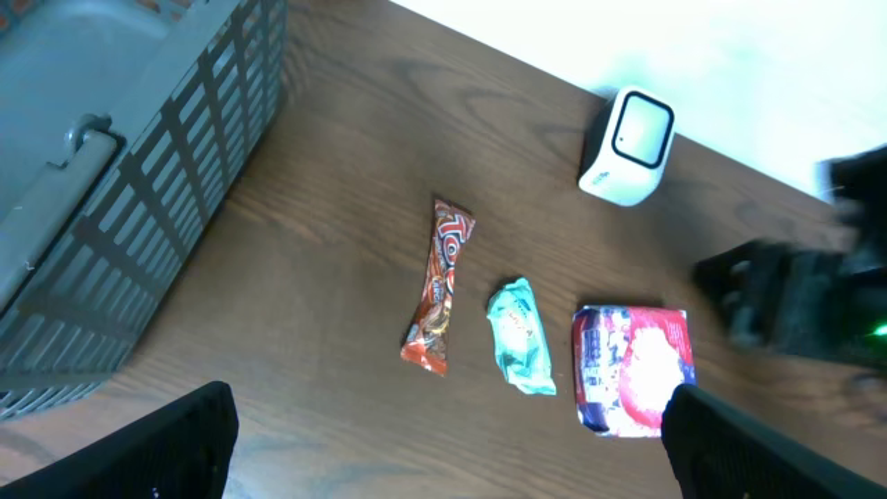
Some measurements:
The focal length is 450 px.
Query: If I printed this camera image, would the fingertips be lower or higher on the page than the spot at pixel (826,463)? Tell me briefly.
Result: The fingertips are higher in the camera image.
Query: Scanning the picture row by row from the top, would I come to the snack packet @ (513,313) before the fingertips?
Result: Yes.
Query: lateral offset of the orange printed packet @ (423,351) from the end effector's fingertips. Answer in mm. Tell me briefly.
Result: Roughly 23 millimeters to the left.
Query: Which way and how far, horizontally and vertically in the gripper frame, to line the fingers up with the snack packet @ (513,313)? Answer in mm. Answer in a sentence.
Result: It's 69 millimeters to the right and 194 millimeters down in the gripper's frame.
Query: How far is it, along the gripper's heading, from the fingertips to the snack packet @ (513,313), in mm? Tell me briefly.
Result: 321 millimeters more.
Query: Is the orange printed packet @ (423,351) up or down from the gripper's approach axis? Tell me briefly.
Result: Shift down.
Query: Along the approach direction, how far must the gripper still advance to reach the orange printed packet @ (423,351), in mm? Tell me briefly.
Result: About 291 millimeters along the axis.
